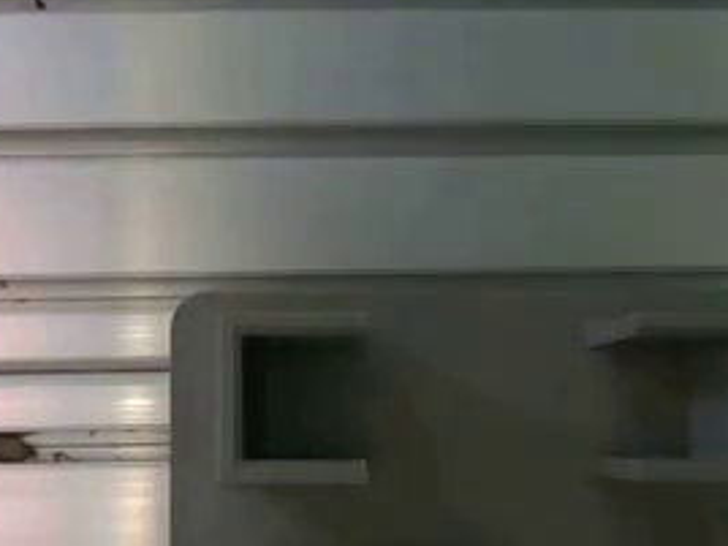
Query: What distance separates the slotted aluminium desk at (525, 74) from the camera?
Result: roughly 0.295 m
Query: Estimate how far the spot at (316, 240) lies from the slotted aluminium desk at (525, 74) in the physical scene.
Result: roughly 0.071 m
Query: What is the Euclidean distance between the spot at (240, 281) and the spot at (321, 194)?
Result: roughly 0.031 m
